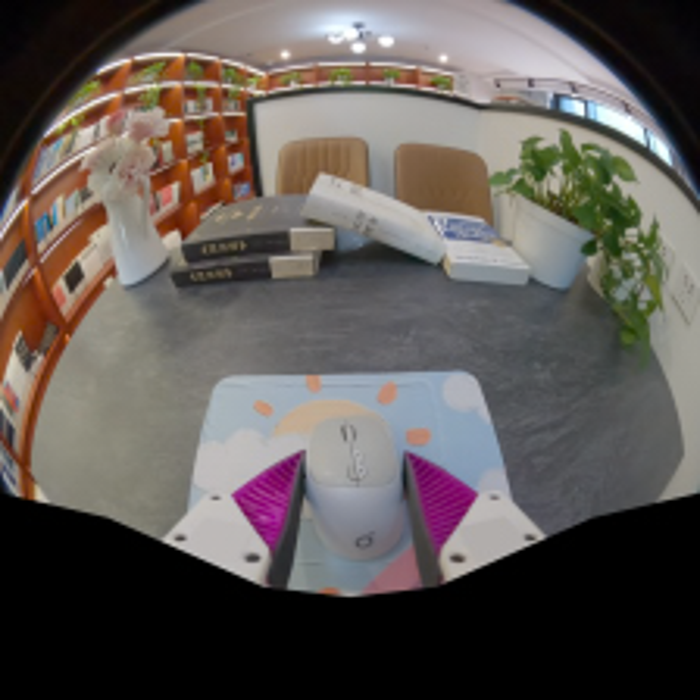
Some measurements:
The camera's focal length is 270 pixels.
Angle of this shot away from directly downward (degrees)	42
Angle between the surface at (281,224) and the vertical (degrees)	86
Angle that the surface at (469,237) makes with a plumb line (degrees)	89
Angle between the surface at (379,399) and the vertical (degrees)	88
